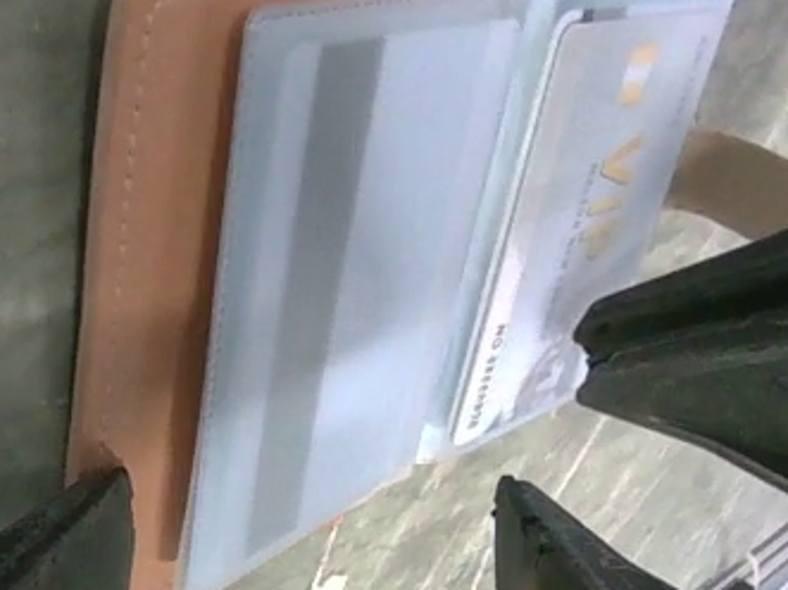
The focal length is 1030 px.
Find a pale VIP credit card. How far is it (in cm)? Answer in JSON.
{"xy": [632, 60], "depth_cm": 18.4}
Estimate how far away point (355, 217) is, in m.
0.150
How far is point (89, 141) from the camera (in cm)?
12.2
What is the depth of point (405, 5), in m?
0.137
